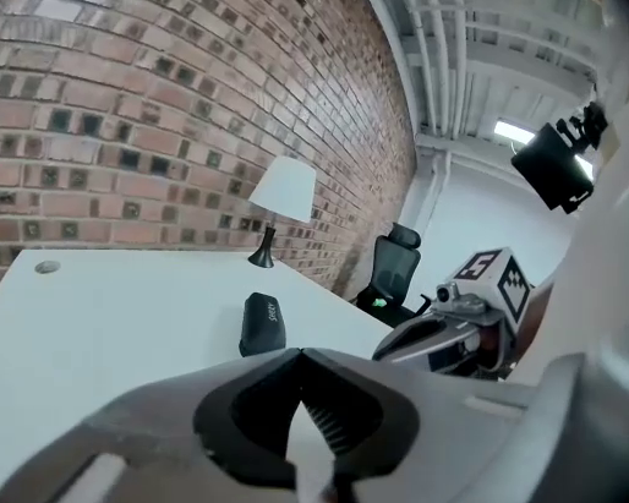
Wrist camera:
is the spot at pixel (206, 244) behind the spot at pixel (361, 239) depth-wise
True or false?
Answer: false
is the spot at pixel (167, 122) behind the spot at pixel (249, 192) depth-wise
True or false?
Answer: false
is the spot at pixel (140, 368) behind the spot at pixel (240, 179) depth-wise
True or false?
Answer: false
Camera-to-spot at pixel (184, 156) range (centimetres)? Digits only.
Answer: 38.0
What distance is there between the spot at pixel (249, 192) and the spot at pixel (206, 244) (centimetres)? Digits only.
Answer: 22.6
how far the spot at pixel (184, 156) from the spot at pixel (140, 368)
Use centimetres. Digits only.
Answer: 48.0
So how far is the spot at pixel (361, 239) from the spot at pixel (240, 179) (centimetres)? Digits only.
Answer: 132.5
